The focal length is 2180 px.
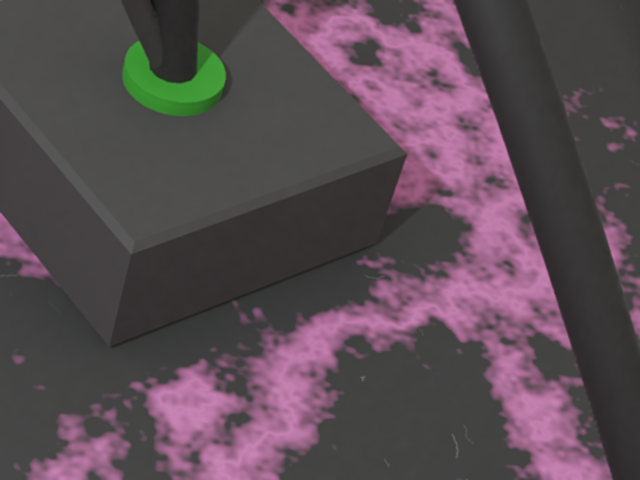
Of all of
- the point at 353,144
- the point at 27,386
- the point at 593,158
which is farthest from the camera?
the point at 593,158

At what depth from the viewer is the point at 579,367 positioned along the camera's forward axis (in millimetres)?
462

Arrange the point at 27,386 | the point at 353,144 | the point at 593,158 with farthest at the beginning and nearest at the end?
the point at 593,158 → the point at 353,144 → the point at 27,386

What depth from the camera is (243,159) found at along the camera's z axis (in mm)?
600

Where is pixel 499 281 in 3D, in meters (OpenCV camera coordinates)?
(0.053, 0.012, 0.647)

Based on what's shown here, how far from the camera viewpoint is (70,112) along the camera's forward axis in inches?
23.51

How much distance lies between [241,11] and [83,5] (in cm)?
4.8

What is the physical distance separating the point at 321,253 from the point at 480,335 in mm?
52

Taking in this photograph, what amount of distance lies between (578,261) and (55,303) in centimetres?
20.2

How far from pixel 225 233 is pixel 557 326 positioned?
0.365 feet

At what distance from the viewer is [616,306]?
451mm

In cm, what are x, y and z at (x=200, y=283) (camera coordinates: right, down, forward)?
(-3.3, 1.2, 59.8)

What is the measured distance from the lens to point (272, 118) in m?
0.61

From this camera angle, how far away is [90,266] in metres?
0.59

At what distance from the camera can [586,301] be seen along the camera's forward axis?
447mm

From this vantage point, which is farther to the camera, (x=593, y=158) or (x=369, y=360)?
(x=593, y=158)

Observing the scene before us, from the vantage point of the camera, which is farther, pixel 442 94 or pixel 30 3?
pixel 442 94

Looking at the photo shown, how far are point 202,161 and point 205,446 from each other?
7.8cm

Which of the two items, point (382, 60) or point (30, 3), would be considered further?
point (382, 60)

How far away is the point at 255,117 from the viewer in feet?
2.01

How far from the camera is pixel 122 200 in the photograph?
1.893 ft

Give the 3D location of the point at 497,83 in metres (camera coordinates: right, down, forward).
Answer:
(0.035, -0.031, 0.427)

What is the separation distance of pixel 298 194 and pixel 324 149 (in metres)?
0.02
